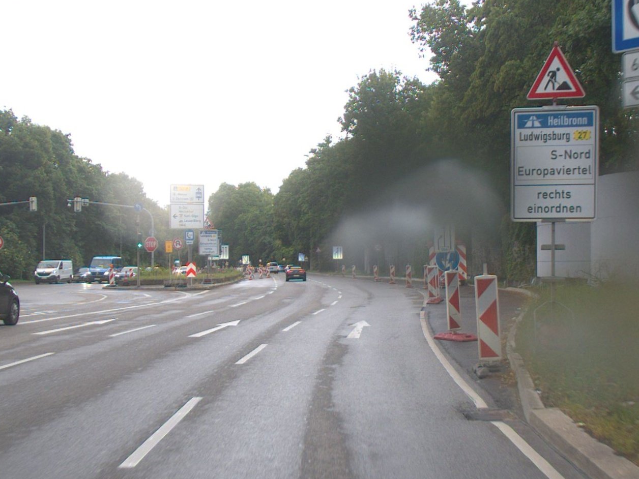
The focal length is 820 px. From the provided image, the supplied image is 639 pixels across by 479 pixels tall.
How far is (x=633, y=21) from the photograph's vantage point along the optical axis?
23.6ft

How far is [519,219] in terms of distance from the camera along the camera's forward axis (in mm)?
14609

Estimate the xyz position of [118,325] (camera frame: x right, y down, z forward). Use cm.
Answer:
(-452, 186, 1860)

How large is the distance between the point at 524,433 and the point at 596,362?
309 cm

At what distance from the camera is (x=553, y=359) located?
33.9ft

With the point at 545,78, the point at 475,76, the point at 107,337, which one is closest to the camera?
the point at 545,78

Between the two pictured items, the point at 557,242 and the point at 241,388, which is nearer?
the point at 241,388

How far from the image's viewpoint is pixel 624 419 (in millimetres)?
6753

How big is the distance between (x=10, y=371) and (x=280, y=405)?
4.31m

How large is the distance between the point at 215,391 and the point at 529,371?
13.2 ft

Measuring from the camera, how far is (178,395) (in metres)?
8.99

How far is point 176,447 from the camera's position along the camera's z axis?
6.52 meters

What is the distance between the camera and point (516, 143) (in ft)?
40.4

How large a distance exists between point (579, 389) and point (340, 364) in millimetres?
4504

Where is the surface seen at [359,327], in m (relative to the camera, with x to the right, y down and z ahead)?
(0.89, 1.85, 18.03)

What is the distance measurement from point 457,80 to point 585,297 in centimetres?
1412

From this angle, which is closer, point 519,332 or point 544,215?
point 544,215

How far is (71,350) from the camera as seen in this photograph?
13.5 m

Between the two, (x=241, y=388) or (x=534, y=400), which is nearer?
(x=534, y=400)

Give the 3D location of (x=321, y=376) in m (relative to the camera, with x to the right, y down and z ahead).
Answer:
(0.03, 1.67, 10.43)

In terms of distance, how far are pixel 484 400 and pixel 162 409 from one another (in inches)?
132

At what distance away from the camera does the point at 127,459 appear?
244 inches

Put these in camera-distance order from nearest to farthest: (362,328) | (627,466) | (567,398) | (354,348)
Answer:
(627,466) < (567,398) < (354,348) < (362,328)
